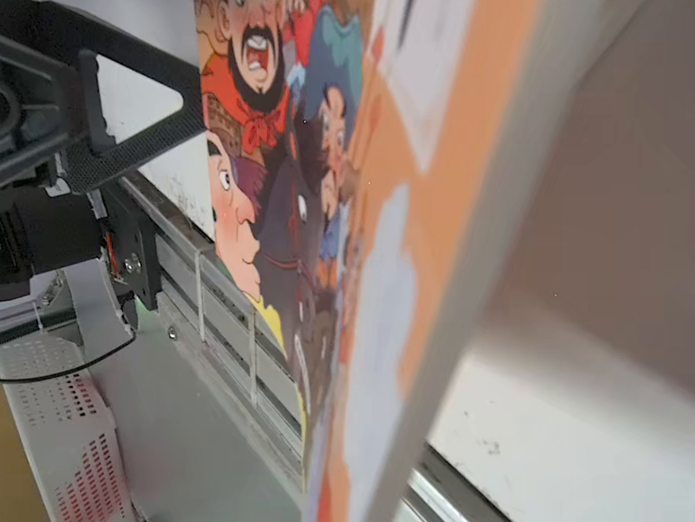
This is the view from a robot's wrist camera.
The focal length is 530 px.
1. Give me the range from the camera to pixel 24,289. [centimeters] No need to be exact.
38 cm.
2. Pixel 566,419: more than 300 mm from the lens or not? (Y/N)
N.
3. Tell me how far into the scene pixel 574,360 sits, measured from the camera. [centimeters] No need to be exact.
13 cm.
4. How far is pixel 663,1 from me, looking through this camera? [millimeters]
101 mm.
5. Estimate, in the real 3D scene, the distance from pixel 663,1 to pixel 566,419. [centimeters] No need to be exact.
9 cm.
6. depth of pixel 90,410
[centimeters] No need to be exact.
66 cm.
